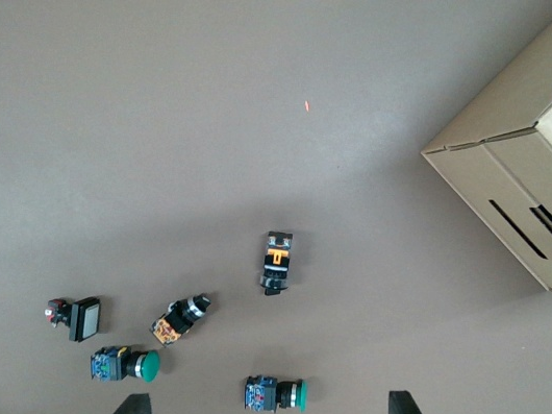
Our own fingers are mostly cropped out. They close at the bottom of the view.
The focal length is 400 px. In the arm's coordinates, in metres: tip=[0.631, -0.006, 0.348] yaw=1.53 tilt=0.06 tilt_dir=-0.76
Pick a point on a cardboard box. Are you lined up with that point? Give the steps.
Cardboard box: pixel (534, 153)
Where the gripper would land: (296, 255)
Gap right in the picture ≈ 0.164 m
Gap up in the picture ≈ 0.105 m
Picture right, in the arm's axes = (cos(yaw), sin(yaw)) = (cos(1.53), sin(1.53)) = (0.041, 0.999)
Picture up, in the arm's axes = (-sin(yaw), cos(yaw)) = (-0.999, 0.041)
Move = gap right × picture right + gap up × picture up = 0.164 × (0.041, 0.999) + 0.105 × (-0.999, 0.041) = (-0.098, 0.168) m
Target = tip + move = (0.631, -0.006) + (-0.098, 0.168) = (0.533, 0.162) m
Distance to move = √((-0.098)² + 0.168²) = 0.194 m
Lined up (within 0.02 m)? 0.194 ≥ 0.02, so no
